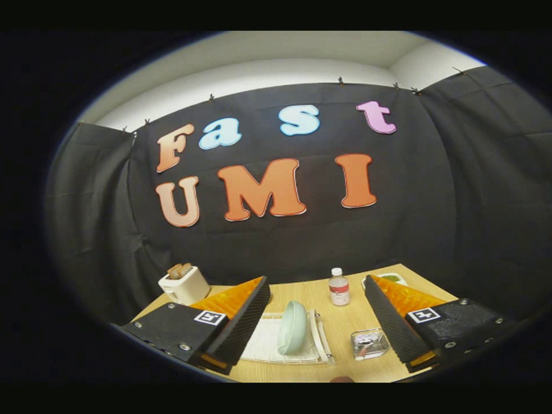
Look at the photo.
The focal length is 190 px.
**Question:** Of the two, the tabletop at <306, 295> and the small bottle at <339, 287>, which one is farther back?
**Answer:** It would be the tabletop.

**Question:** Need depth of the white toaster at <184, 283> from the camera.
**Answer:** Around 60.3 centimetres.

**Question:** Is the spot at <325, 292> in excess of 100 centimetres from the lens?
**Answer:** no

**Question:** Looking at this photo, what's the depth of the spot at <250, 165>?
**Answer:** Roughly 81.2 centimetres from the viewpoint.

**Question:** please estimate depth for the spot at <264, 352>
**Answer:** Maybe 33.5 centimetres.

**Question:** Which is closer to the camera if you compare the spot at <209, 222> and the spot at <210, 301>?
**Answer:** The spot at <210, 301>, it seems.

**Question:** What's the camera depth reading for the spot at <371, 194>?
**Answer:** That's 75.0 centimetres.

